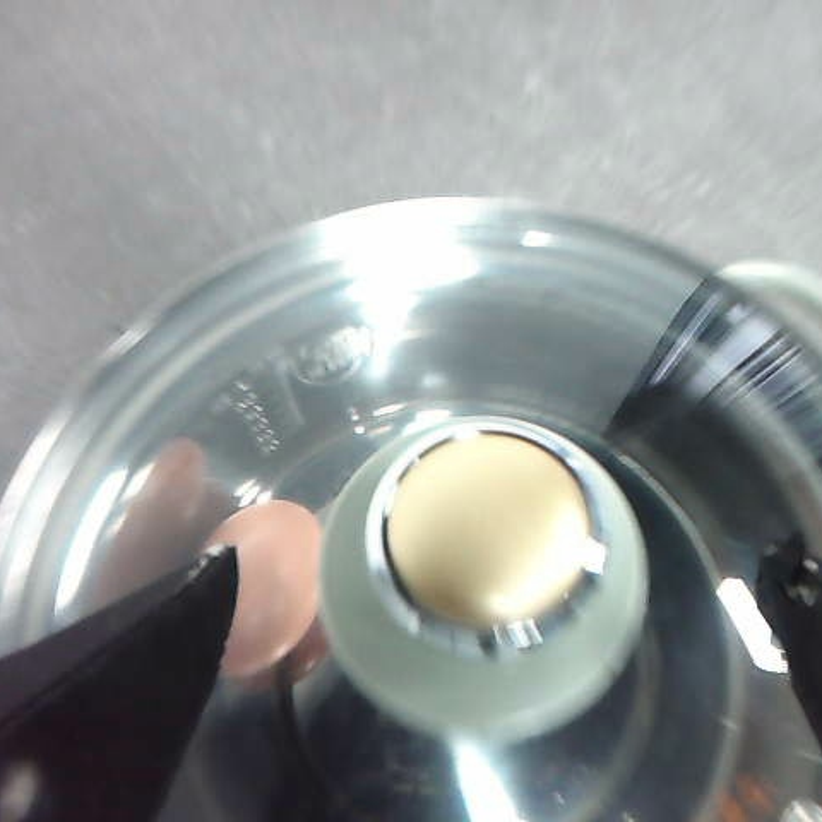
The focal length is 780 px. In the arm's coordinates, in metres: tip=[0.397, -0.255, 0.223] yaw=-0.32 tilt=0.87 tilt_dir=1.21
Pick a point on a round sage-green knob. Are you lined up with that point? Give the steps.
Round sage-green knob: at (483, 581)
Spot straight below the gripper: (498, 603)
Offset right in the image ≈ -0.003 m
Offset up in the image ≈ 0.004 m
Image right, in the arm's axes = (cos(yaw), sin(yaw)) = (cos(-0.32), sin(-0.32)) = (0.949, -0.315)
Image up, in the arm's axes = (-sin(yaw), cos(yaw)) = (0.315, 0.949)
Move = offset right × image right + offset up × image up = -0.003 × (0.949, -0.315) + 0.004 × (0.315, 0.949) = (-0.002, 0.005) m
Target = tip + move = (0.397, -0.255) + (-0.002, 0.005) = (0.395, -0.250) m
Length of the move = √((-0.002)² + 0.005²) = 0.005 m
Lined up (within 0.02 m)? 0.005 < 0.02, so yes
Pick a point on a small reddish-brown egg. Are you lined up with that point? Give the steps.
Small reddish-brown egg: at (276, 584)
Spot straight below the gripper: (498, 603)
Offset right in the image ≈ -0.071 m
Offset up in the image ≈ 0.036 m
Image right, in the arm's axes = (cos(yaw), sin(yaw)) = (cos(-0.32), sin(-0.32)) = (0.949, -0.315)
Image up, in the arm's axes = (-sin(yaw), cos(yaw)) = (0.315, 0.949)
Move = offset right × image right + offset up × image up = -0.071 × (0.949, -0.315) + 0.036 × (0.315, 0.949) = (-0.056, 0.057) m
Target = tip + move = (0.397, -0.255) + (-0.056, 0.057) = (0.341, -0.198) m
Length of the move = √((-0.056)² + 0.057²) = 0.080 m
Lined up (within 0.02 m)? 0.080 ≥ 0.02, so no
